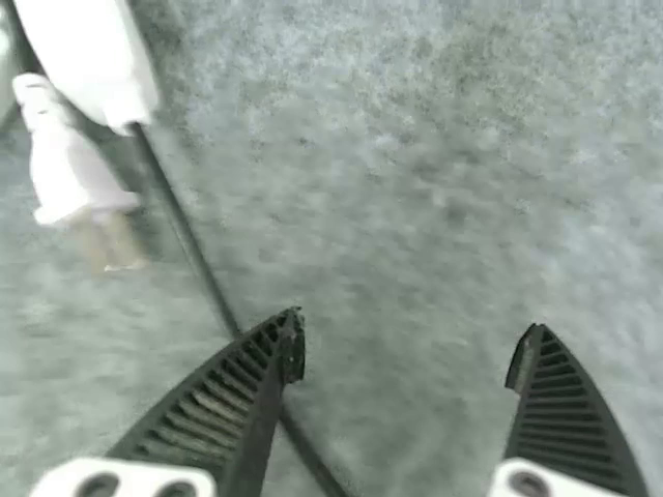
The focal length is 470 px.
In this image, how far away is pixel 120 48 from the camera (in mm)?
115

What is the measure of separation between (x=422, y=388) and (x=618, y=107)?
4.54 inches

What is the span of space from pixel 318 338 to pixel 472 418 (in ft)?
0.170

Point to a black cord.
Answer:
(188, 250)

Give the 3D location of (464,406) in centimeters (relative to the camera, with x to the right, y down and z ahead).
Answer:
(3.7, 4.7, 13.9)

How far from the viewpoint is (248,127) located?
0.139 m

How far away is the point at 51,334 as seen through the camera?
12.5cm

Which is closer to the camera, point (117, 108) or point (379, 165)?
point (117, 108)

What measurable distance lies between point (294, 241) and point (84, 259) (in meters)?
0.057

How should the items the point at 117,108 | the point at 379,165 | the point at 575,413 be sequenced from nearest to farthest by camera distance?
the point at 575,413, the point at 117,108, the point at 379,165

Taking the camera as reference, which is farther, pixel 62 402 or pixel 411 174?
pixel 411 174

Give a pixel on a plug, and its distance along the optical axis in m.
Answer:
(67, 176), 0.120 m

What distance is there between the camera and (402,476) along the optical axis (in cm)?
13.4

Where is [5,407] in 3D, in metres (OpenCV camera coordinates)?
(-0.087, 0.041, 0.121)

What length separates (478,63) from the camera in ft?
0.500

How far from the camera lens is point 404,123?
147 mm

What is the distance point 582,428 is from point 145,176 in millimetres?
123

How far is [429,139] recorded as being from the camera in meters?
0.147

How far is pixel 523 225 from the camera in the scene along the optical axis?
149mm
